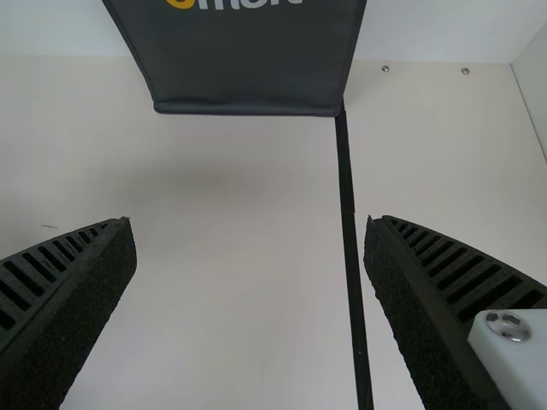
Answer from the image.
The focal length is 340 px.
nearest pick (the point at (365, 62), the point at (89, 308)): The point at (89, 308).
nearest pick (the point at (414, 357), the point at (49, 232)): The point at (414, 357).
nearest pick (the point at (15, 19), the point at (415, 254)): The point at (415, 254).
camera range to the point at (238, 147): 509 millimetres.
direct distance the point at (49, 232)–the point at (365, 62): 561 millimetres.
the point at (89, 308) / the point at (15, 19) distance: 649 millimetres.
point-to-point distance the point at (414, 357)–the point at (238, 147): 457 millimetres.
